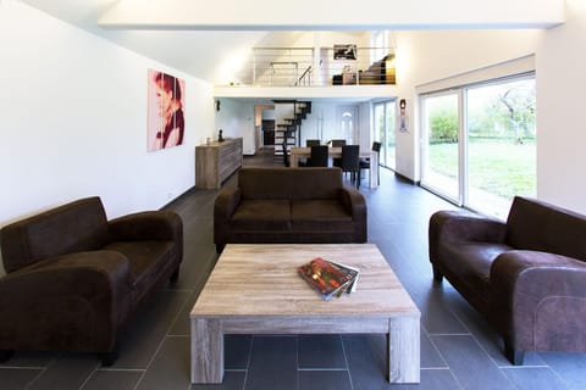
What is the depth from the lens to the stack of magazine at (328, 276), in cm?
235.9
